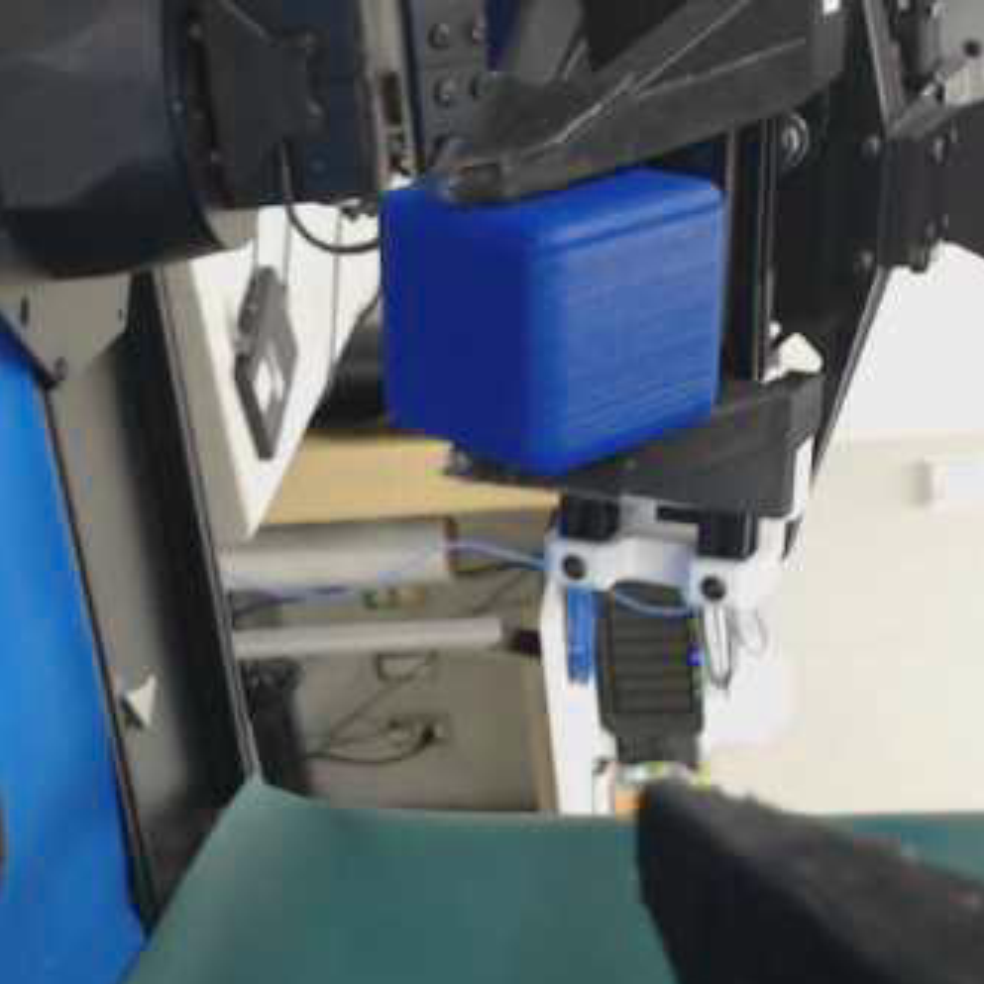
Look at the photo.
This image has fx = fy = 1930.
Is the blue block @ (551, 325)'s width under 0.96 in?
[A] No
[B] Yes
[A] No
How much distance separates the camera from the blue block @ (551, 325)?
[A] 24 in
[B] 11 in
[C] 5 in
[B] 11 in
